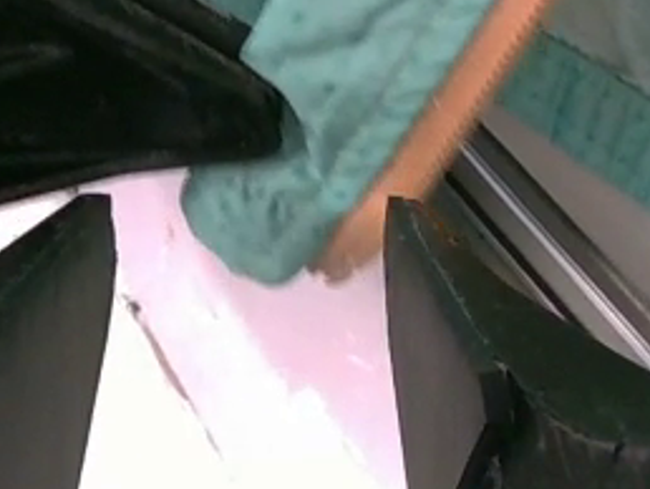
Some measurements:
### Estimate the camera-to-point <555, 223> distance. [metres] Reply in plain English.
Point <555, 223> has a depth from the camera of 0.221 metres.

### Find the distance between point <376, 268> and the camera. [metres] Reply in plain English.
The distance from the camera to point <376, 268> is 0.263 metres.

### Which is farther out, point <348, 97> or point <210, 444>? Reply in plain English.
Comparing how far point <348, 97> and point <210, 444> are from the camera, the farther is point <210, 444>.

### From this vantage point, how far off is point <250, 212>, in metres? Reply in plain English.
Relative to the camera, point <250, 212> sits at a depth of 0.173 metres.

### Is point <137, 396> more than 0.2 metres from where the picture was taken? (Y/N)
Y

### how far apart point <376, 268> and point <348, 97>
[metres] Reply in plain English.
The 3D distance between point <376, 268> and point <348, 97> comes to 0.113 metres.

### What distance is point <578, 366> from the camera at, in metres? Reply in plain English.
Relative to the camera, point <578, 366> sits at a depth of 0.088 metres.

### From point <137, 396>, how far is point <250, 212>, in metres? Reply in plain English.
The real-world distance between point <137, 396> and point <250, 212> is approximately 0.240 metres.

